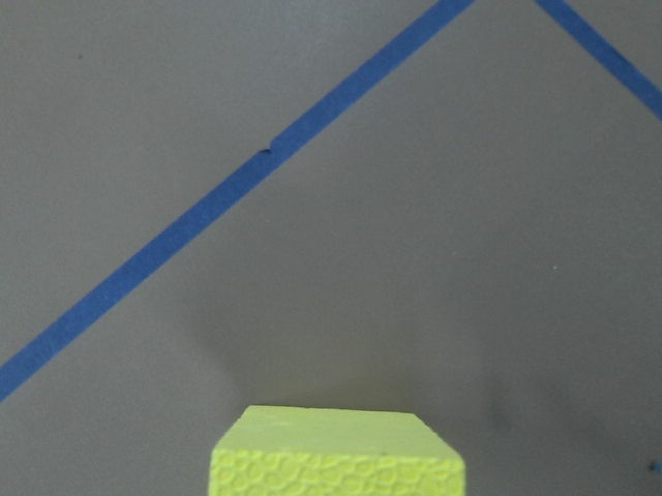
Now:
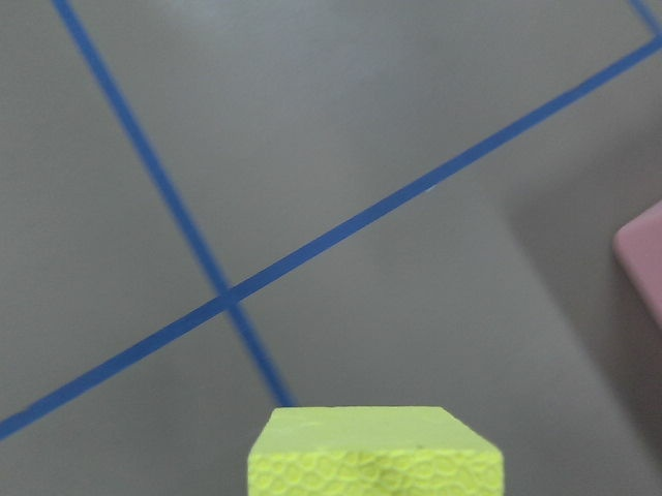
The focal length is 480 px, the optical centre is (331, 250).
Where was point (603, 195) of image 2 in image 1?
out of view
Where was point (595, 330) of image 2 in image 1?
out of view
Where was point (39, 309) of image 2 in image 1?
[226, 28]
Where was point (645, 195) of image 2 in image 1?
out of view
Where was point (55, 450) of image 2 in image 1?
[299, 215]
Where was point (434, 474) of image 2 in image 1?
moved
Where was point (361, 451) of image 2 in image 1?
moved
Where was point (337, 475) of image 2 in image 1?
moved
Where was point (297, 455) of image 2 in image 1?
moved
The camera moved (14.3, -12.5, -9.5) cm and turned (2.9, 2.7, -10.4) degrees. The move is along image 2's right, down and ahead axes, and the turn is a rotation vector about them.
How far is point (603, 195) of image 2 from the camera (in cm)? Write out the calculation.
Same point in image 1: out of view, so can't triangulate
Depth ≈ 35.3 cm
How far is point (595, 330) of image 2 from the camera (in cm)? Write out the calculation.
Same point in image 1: out of view, so can't triangulate
Depth ≈ 33.4 cm
